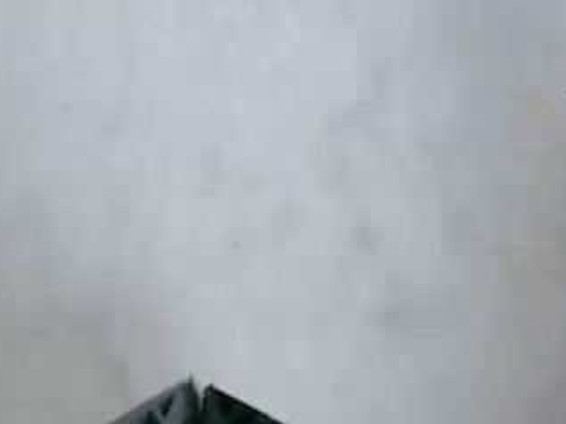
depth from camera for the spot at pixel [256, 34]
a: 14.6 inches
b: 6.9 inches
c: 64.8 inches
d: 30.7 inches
b
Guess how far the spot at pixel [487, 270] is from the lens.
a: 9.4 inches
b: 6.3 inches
b
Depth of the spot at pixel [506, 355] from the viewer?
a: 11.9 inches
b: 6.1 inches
b
